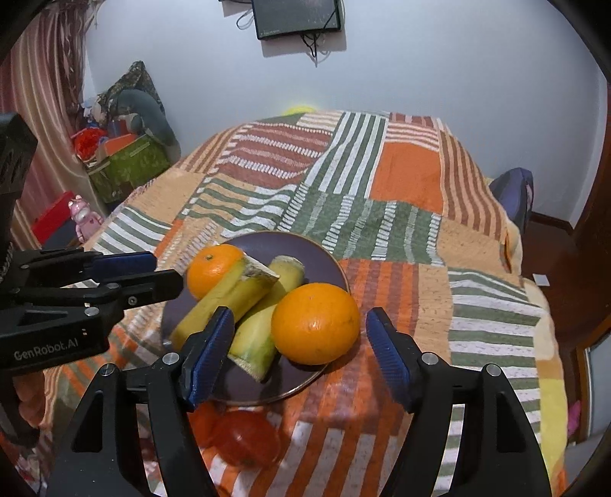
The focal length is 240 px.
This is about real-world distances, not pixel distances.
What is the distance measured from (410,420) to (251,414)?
11.7 cm

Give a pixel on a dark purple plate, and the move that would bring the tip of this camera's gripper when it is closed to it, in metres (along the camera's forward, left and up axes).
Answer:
(328, 260), offset (0.106, -0.029, 0.029)

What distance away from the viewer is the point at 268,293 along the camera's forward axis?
0.640 feet

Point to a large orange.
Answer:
(315, 323)

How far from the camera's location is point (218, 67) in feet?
3.077

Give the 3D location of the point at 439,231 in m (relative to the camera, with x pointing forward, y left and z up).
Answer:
(0.289, -0.198, 0.031)

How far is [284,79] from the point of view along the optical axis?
3.136 feet

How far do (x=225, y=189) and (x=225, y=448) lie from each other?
35.5 cm

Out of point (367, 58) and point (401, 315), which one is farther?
point (367, 58)

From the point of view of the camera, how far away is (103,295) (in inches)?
3.00

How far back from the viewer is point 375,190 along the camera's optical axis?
0.330 metres

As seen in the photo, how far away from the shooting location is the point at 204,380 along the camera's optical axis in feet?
0.221

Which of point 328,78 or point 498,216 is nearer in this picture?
point 498,216

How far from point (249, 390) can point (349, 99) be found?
47.94 inches

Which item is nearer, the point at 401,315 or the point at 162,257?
the point at 401,315

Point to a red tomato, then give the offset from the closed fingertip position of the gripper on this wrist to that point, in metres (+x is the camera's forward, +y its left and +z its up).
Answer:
(248,440), offset (-0.021, 0.031, -0.077)

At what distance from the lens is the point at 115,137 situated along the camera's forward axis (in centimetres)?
97.0

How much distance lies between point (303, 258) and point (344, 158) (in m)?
0.236

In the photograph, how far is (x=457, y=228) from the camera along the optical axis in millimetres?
283

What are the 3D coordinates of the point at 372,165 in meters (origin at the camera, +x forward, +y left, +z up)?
(0.366, -0.125, 0.149)
